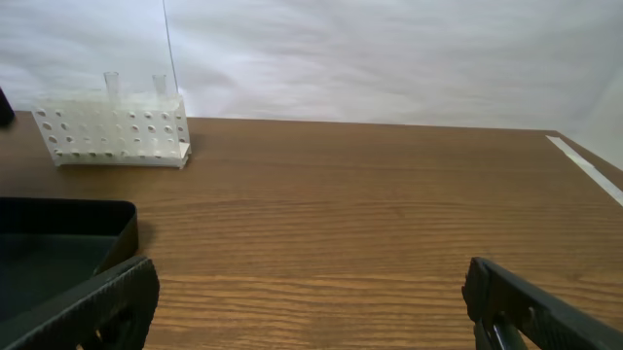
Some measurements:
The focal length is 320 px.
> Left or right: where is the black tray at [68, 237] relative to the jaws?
My answer: left.
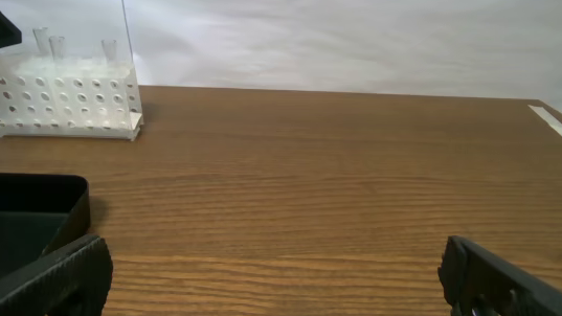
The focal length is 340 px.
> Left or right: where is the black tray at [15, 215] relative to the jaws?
My answer: left.
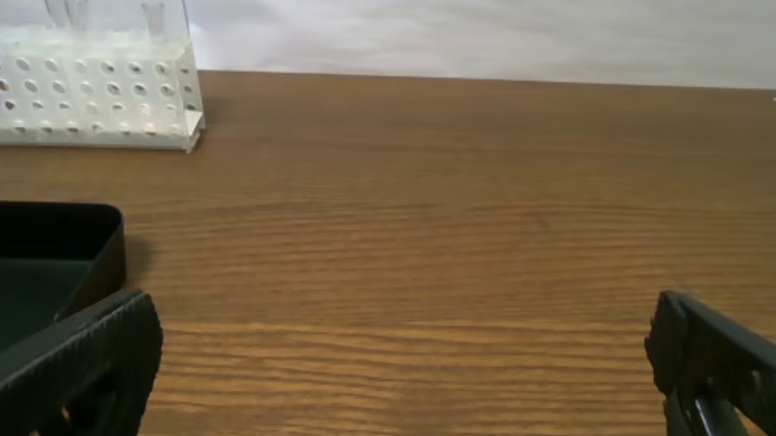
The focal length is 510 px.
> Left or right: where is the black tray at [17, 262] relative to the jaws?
My answer: left.
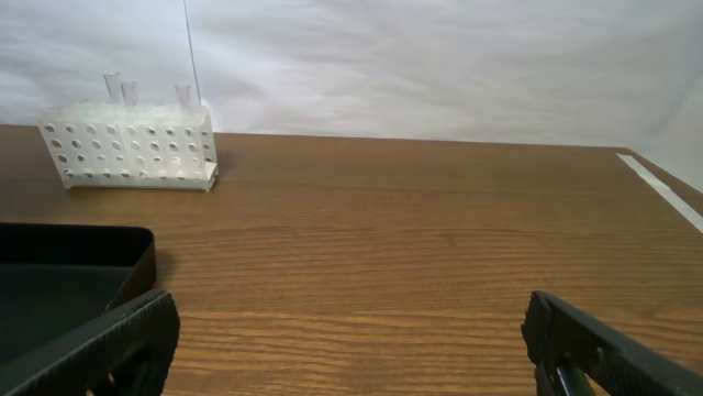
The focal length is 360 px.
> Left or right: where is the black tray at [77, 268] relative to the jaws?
My answer: left.
